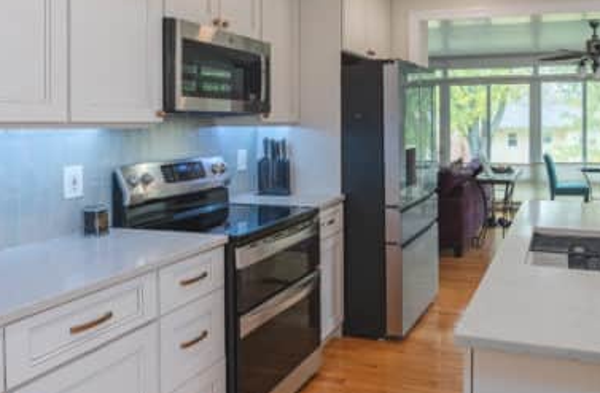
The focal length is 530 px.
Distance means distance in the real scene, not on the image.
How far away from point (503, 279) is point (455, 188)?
3731 millimetres

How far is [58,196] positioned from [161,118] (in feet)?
1.57

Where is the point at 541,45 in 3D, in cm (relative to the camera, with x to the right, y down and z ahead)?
(352, -219, 711)

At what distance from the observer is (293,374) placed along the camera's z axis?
2.75 meters

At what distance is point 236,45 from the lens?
8.81 feet

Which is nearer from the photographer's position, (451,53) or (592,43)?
(592,43)

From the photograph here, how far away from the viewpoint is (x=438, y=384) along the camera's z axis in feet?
9.29

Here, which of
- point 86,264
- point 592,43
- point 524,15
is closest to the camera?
point 86,264

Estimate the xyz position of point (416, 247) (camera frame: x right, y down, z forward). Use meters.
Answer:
(0.78, 0.33, 3.53)

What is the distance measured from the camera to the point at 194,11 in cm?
250

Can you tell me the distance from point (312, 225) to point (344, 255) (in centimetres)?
66

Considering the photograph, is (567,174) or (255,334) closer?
(255,334)

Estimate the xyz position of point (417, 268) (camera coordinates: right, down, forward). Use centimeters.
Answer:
(81, 48, 361)

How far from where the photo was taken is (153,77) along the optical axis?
91.0 inches

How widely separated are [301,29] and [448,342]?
217cm

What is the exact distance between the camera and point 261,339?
8.15 feet

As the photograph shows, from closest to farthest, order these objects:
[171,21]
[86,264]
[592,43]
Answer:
[86,264], [171,21], [592,43]

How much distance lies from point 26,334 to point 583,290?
1.49 meters

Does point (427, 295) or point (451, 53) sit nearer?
point (427, 295)

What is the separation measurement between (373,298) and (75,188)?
1824mm

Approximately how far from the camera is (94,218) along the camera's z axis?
92.5 inches

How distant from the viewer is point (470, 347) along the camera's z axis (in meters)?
1.22

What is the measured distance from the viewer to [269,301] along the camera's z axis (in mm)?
2514
